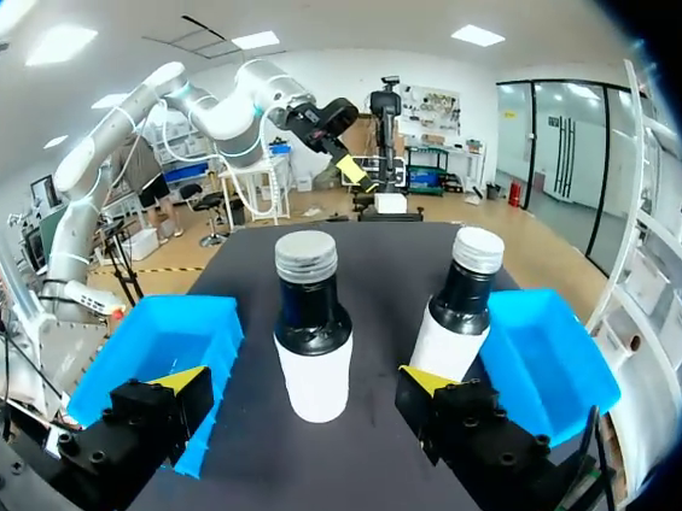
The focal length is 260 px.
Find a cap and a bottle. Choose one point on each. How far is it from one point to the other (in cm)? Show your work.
Cap: pixel (307, 253), depth ≈ 15.3 cm
Bottle: pixel (312, 334), depth ≈ 17.6 cm
Gap in the image plane ≈ 5.4 cm
Depth gap = 17.6 − 15.3 = 2.3 cm
Distance = √(gap in the image plane² + depth gap²) = √(5.4² + 2.3²) = 5.9 cm
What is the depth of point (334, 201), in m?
3.310
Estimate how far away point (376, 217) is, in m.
2.413
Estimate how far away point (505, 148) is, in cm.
321.9
